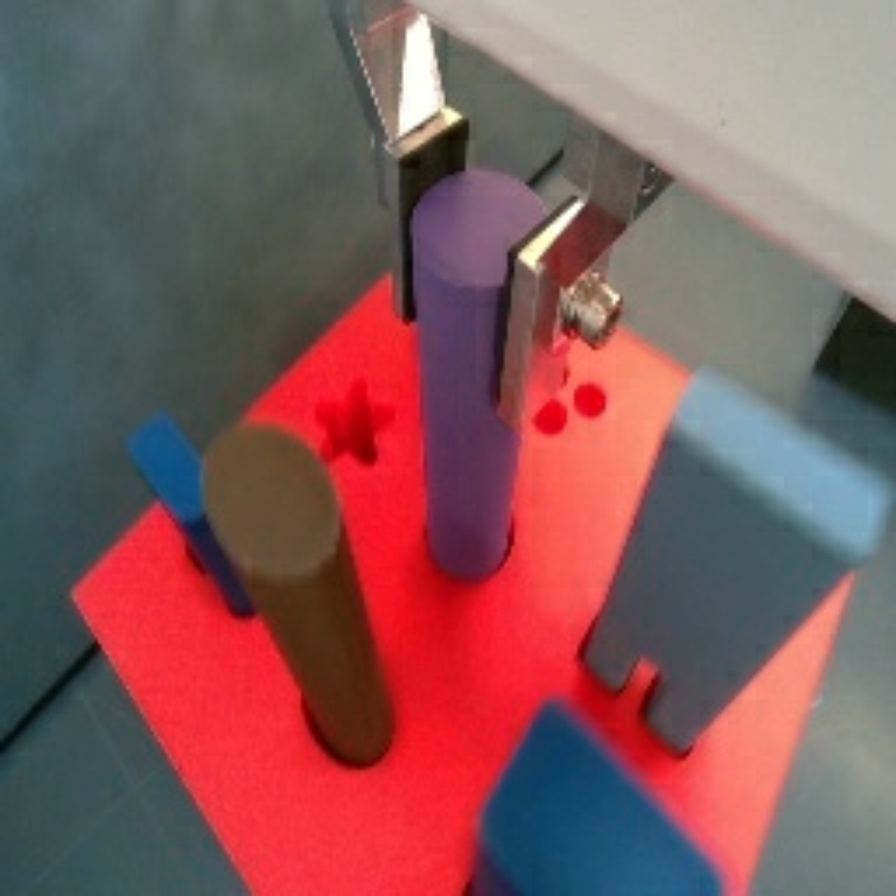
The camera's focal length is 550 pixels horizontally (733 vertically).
### How far is the thicker brown cylinder from where the picture was taken?
A) 19 in B) 9 in C) 4 in
C

### Does the thicker brown cylinder fit in 2 in of space side to side?
A) No B) Yes
B

